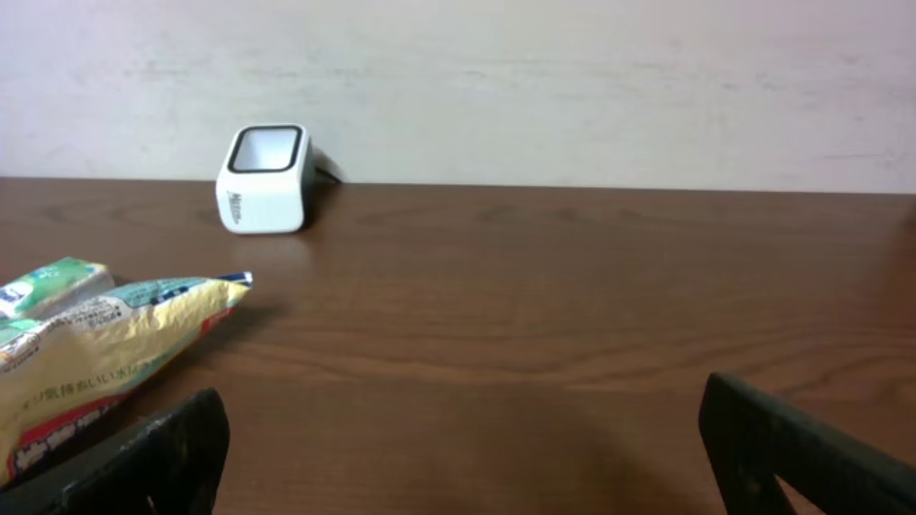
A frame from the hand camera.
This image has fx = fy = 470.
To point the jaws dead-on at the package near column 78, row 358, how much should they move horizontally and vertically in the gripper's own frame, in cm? 20.4 to the left; 8.2 down
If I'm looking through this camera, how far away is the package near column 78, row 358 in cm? 24.8
